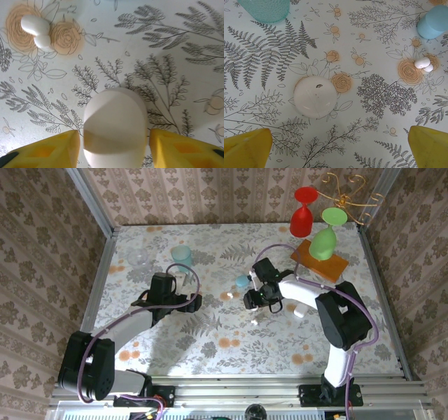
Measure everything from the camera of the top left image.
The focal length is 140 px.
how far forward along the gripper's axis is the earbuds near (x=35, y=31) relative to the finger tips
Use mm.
40 millimetres
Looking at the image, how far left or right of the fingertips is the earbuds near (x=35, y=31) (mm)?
left: 60 millimetres
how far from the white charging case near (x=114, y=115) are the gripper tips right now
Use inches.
0.7 inches
